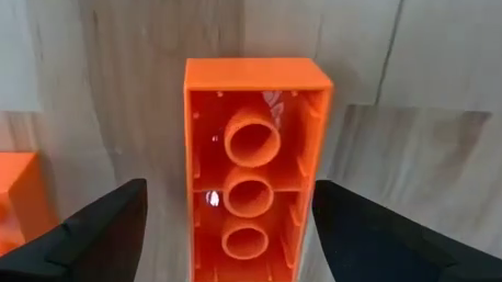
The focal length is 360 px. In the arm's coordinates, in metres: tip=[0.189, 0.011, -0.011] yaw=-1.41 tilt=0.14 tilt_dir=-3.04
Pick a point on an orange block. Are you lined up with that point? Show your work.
Orange block: pixel (255, 188)
Spot straight below the gripper: (237, 198)
Offset right in the picture: about 0.003 m
Offset up in the picture: about 0.013 m
Picture right, in the arm's axes = (cos(yaw), sin(yaw)) = (cos(-1.41), sin(-1.41)) = (0.160, -0.987)
Picture up, in the arm's axes = (-sin(yaw), cos(yaw)) = (0.987, 0.160)
Move = offset right * picture right + offset up * picture up = 0.003 * (0.160, -0.987) + 0.013 * (0.987, 0.160) = (0.013, -0.001) m
New position = tip + move = (0.189, 0.011) + (0.013, -0.001) = (0.202, 0.010) m
Distance to move = sqrt(0.013^2 + (-0.001)^2) = 0.013 m
Lined up (within 0.02 m)? 0.013 < 0.02, so yes
